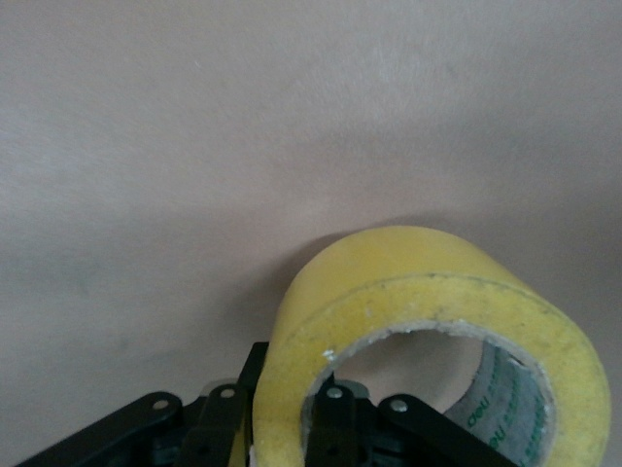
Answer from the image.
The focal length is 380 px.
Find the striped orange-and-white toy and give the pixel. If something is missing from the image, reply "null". null
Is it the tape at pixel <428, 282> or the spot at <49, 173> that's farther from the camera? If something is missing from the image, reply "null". The spot at <49, 173>.
